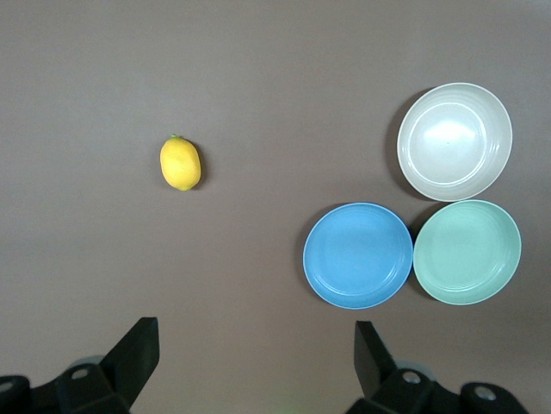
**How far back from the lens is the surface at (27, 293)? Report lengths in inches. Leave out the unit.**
24.3

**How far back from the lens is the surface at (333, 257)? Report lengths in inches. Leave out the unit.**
24.2

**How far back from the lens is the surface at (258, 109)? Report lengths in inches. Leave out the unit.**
22.4

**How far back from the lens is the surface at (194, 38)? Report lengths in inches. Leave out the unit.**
21.5

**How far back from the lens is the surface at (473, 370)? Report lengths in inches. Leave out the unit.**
26.3

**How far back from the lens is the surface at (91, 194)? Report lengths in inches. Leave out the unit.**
23.1

